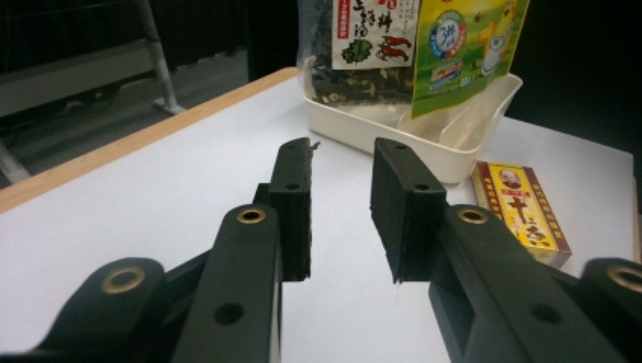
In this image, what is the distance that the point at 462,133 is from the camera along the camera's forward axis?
0.42 meters

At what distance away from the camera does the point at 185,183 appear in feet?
1.18

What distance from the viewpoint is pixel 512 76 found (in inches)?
15.00

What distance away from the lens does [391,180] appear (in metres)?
0.09

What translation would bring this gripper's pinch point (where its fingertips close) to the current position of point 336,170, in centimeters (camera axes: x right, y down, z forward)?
(1.4, -0.9, 28.1)

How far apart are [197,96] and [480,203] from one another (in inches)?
78.37

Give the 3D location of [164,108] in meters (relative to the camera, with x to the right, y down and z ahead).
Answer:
(-0.878, -0.414, 1.836)

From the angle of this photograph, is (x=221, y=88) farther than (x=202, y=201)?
Yes

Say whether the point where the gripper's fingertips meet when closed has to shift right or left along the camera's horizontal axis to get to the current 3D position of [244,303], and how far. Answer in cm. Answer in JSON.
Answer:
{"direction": "left", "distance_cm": 1.7}

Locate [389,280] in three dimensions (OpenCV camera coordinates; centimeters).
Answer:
(5.7, 8.2, 27.3)

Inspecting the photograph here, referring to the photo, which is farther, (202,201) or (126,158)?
(126,158)

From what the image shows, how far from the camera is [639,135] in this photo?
0.48m

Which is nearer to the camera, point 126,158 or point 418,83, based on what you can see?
point 418,83

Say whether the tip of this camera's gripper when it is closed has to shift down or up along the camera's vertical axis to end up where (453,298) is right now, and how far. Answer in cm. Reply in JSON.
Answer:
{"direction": "down", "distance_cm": 3.2}

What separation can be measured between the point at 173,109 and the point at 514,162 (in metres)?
1.79

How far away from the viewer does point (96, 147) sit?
1.57 meters

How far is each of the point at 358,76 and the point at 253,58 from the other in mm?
1243

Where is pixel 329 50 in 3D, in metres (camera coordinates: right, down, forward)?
(0.010, -0.156, 0.389)

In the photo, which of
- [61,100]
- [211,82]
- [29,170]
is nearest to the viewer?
[29,170]

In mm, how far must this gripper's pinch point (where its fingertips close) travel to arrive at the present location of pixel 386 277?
194

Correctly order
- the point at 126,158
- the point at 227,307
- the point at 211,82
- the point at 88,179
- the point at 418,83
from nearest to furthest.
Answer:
the point at 227,307 < the point at 418,83 < the point at 88,179 < the point at 126,158 < the point at 211,82

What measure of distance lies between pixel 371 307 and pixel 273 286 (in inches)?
8.47

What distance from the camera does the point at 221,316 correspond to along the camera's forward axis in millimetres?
54

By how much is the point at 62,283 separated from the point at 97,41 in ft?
6.42

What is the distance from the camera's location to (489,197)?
0.32 metres

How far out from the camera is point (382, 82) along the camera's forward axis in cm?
41.6

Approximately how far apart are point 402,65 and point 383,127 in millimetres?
98
